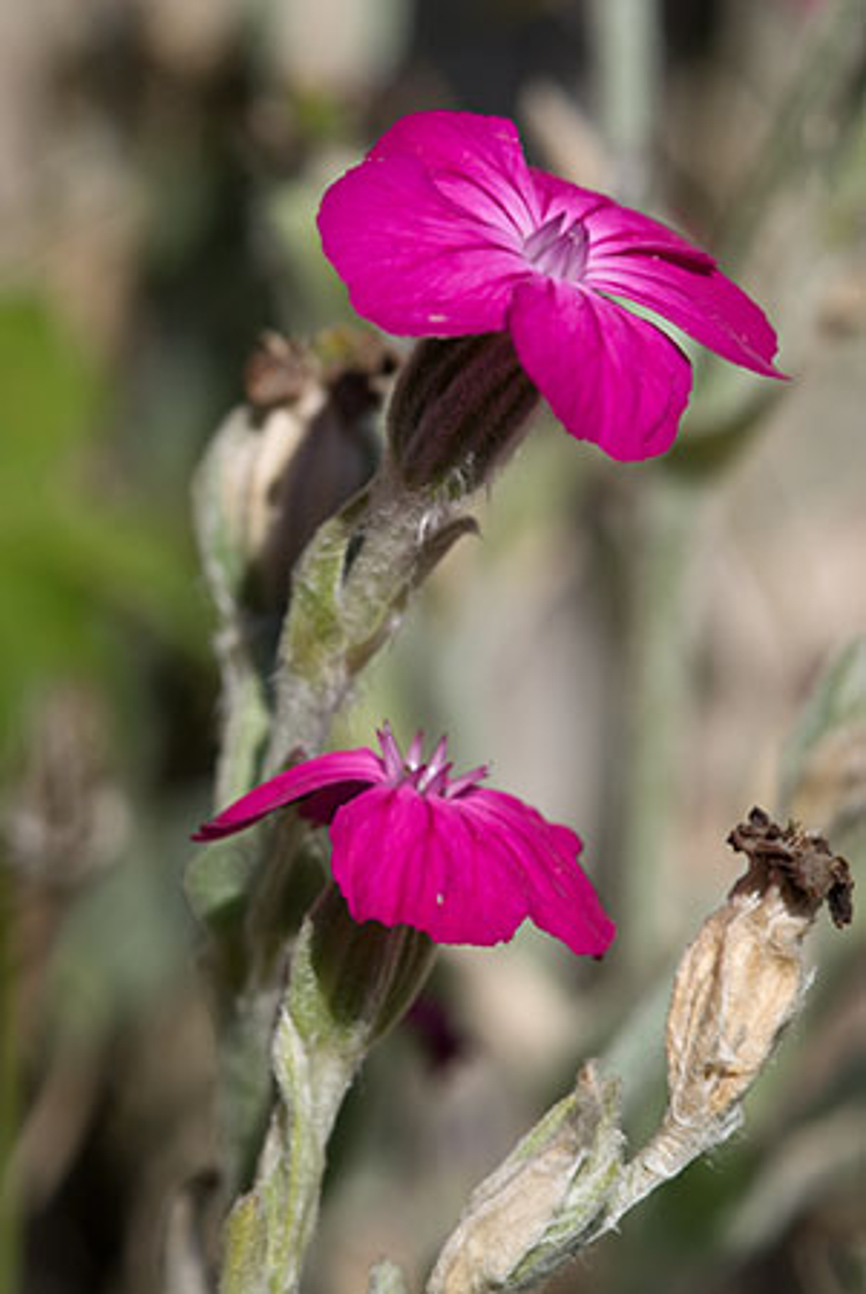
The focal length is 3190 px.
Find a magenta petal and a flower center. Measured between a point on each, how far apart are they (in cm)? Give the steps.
Magenta petal: pixel (415, 254), depth ≈ 19.8 cm
Flower center: pixel (424, 769), depth ≈ 20.9 cm
Difference across the image ≈ 3.2 cm
Depth difference = 20.9 - 19.8 = 1.1 cm
Total distance = √(difference across the image² + depth difference²) = √(3.2² + 1.1²) = 3.4 cm
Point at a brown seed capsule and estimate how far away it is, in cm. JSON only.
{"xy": [749, 967], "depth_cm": 20.5}
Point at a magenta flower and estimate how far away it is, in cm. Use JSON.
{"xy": [533, 274], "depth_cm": 20.2}
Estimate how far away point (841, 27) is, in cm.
28.8
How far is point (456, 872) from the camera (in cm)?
19.7
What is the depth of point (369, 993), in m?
0.211
